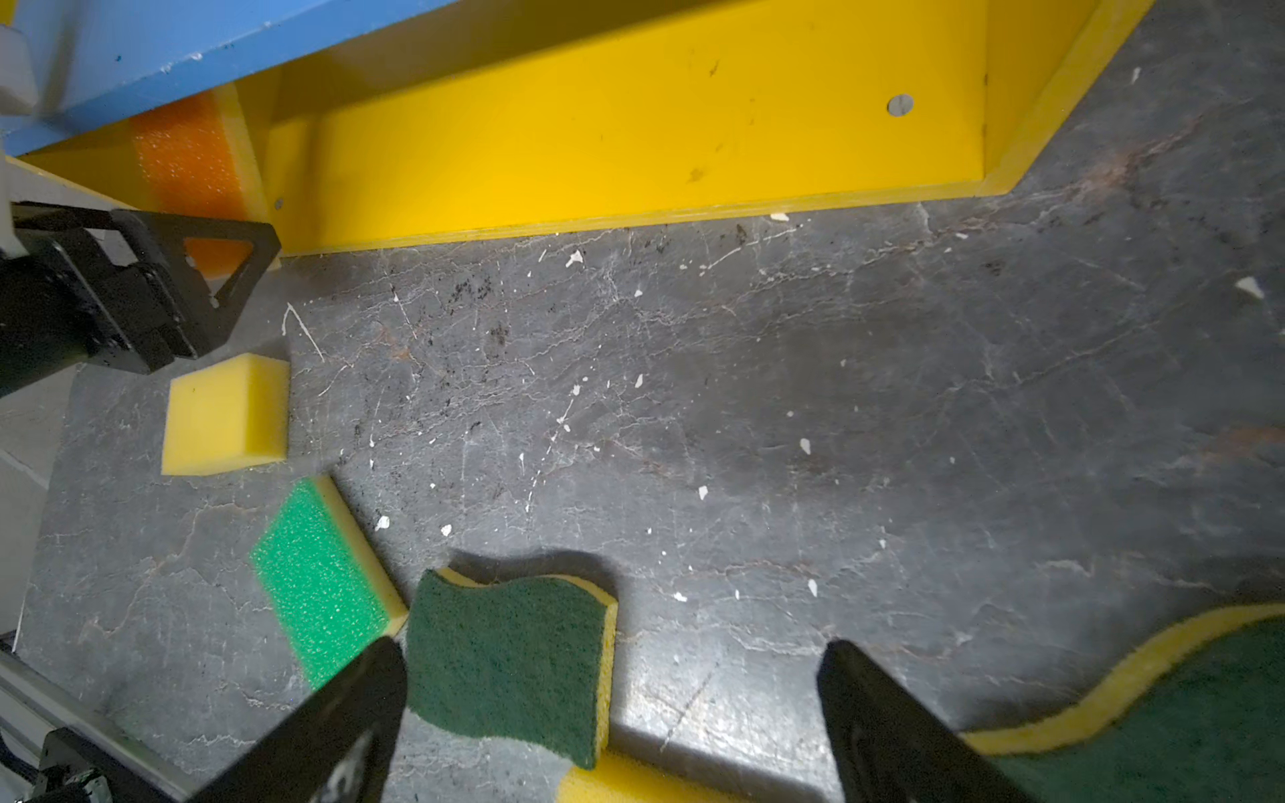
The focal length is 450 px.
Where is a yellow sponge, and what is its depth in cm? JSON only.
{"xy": [229, 403], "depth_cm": 32.1}
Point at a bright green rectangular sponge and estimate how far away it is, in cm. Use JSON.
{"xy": [336, 603], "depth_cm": 26.8}
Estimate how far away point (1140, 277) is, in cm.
16.6
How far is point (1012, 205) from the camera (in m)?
0.18
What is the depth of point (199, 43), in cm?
16.6
